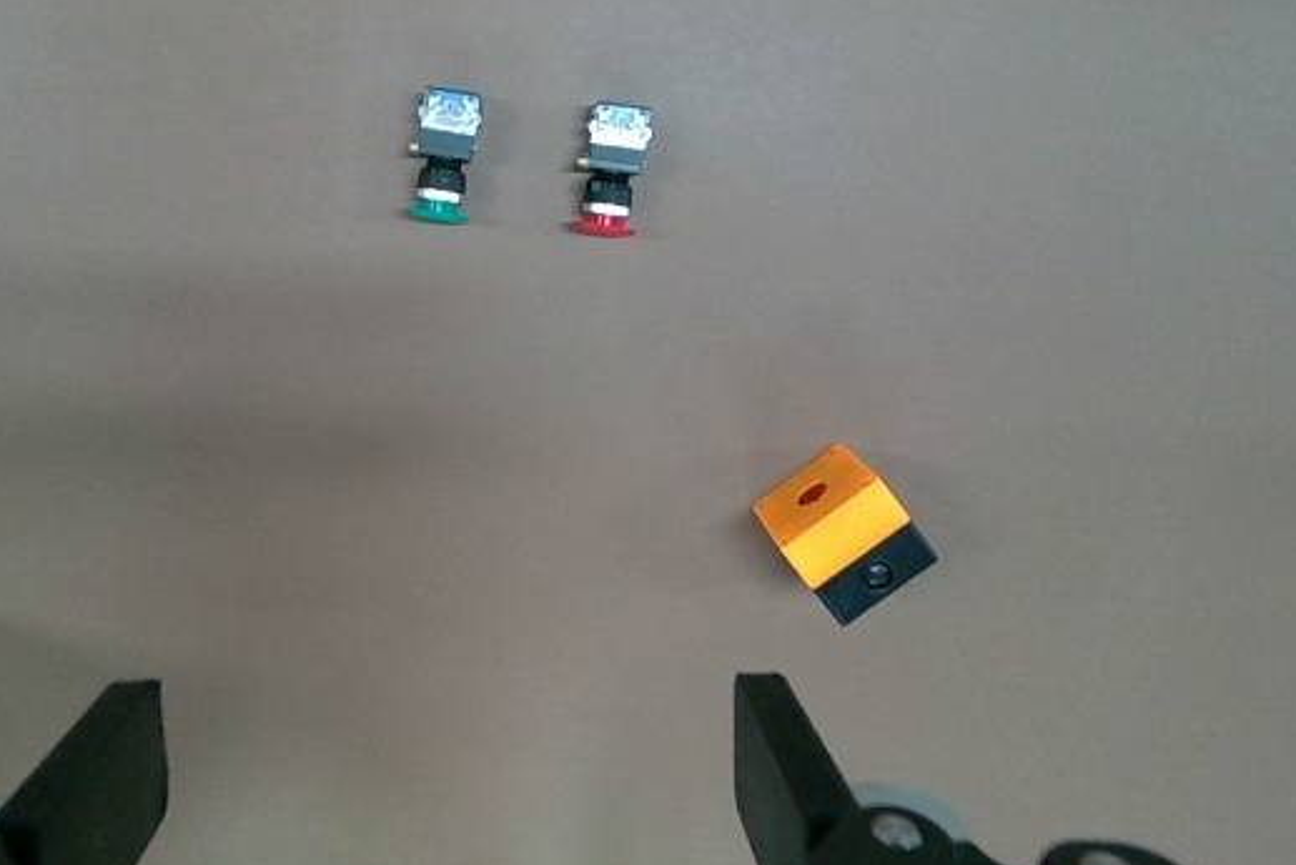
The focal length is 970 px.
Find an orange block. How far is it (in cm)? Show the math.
Pixel: (836, 510)
Endpoints: (781, 550), (877, 479)
Apparent span = √((877 − 781)² + (550 − 479)²) = 119 px
Actual span ≈ 7.0 cm
Distance = focal length × actual span / apparent span = 970 × 7.0 / 119 = 57.1 cm
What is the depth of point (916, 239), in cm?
61.0
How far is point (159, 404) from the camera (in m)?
0.63
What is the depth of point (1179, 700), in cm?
66.9
